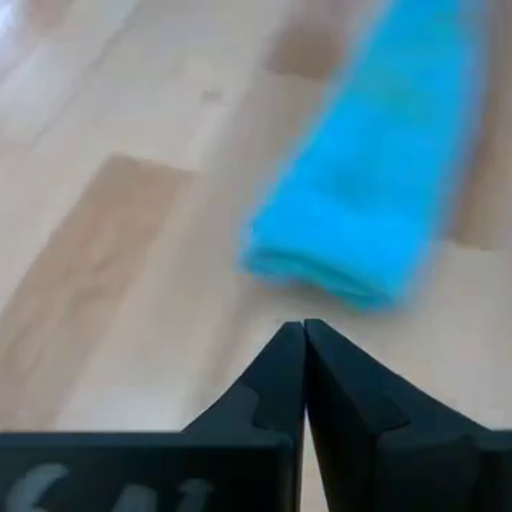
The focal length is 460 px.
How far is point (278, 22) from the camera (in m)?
0.269
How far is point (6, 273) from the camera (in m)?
0.204
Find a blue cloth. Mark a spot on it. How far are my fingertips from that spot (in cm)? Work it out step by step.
Where the fingertips would meet: at (299, 341), depth ≈ 11.0 cm
Blue cloth: at (346, 222), depth ≈ 18.2 cm
Forward = object depth - fingertip depth = 18.2 - 11.0 = 7.2 cm
Right of the fingertips ≈ 2.5 cm
Down from the fingertips ≈ -3.4 cm
Straight-line distance = sqrt(forward^2 + right^2 + down^2) = sqrt(7.2^2 + 2.5^2 + (-3.4)^2) = 8.3 cm
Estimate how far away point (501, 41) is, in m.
0.246
